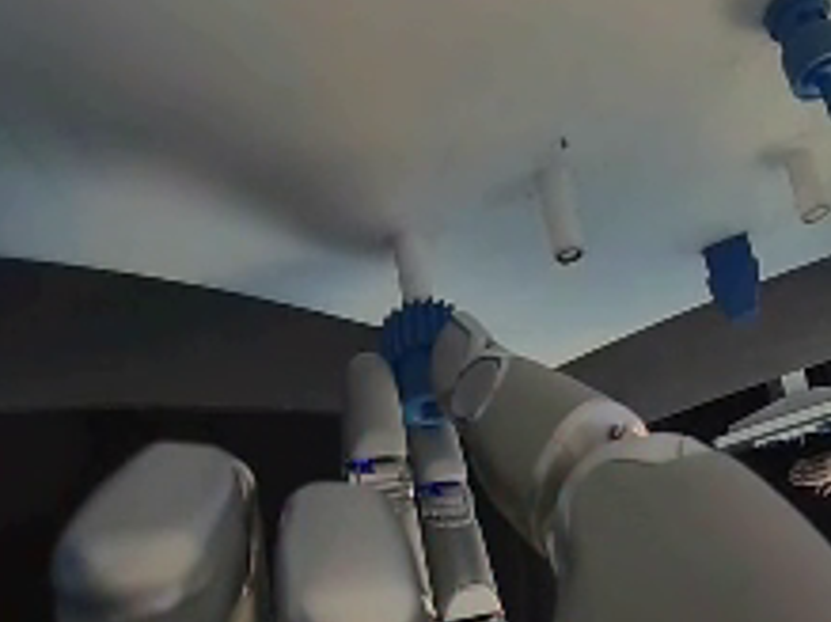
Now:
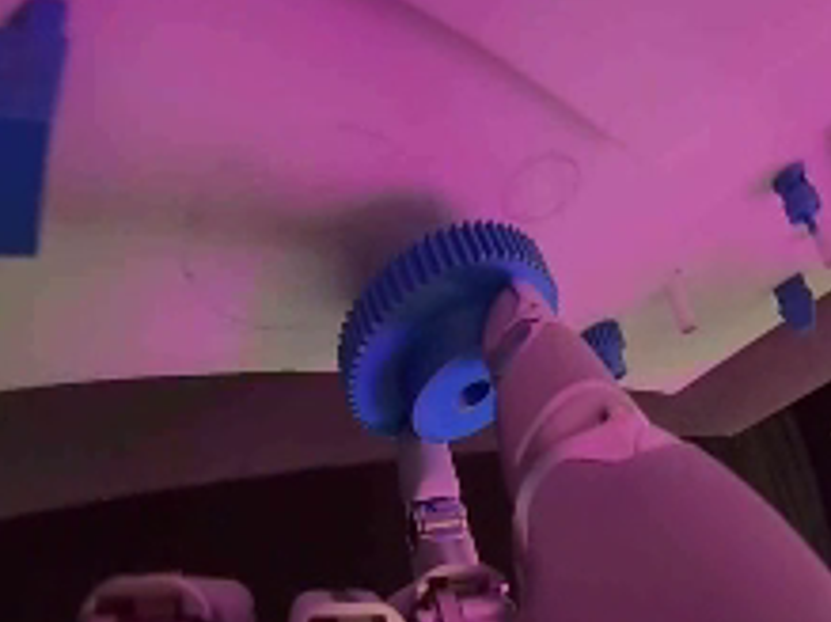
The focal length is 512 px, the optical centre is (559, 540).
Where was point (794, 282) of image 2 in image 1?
[736, 245]
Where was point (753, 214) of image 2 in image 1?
[716, 71]
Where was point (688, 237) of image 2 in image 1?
[592, 66]
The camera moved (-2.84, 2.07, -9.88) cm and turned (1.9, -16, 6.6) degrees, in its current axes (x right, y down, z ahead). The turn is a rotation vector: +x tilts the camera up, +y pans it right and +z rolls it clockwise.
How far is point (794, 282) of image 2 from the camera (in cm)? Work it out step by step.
Same point in image 1: (736, 245)
Lens distortion: too large to triangulate
Depth ≈ 25.0 cm
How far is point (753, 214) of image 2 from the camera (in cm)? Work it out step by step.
Same point in image 1: (716, 71)
Lens distortion: too large to triangulate
Depth ≈ 18.1 cm
